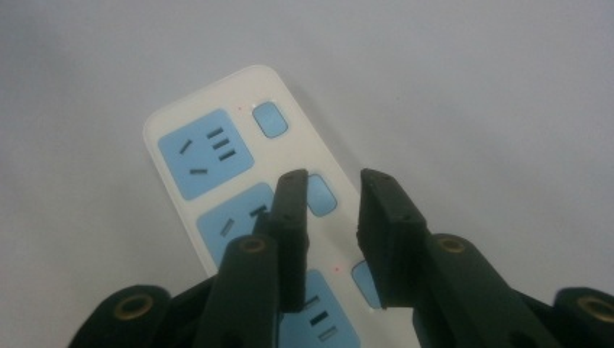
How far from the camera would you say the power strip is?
It's 14.4 cm away.

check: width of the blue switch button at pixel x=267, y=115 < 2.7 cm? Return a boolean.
True

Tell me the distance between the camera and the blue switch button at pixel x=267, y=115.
That's 14.8 cm.

